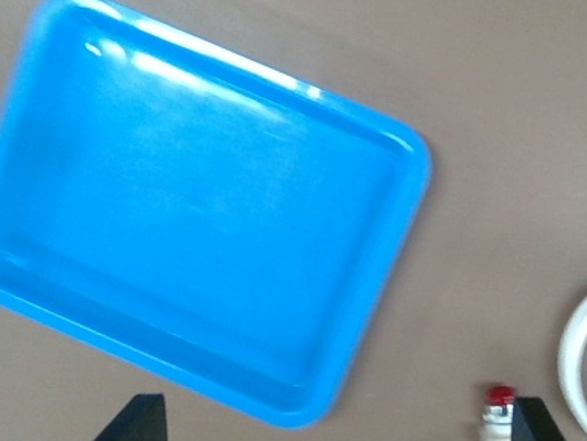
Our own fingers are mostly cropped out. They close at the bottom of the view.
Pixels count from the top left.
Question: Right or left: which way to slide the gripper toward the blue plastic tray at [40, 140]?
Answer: Left.

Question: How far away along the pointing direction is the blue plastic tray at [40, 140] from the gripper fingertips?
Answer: 334 millimeters.

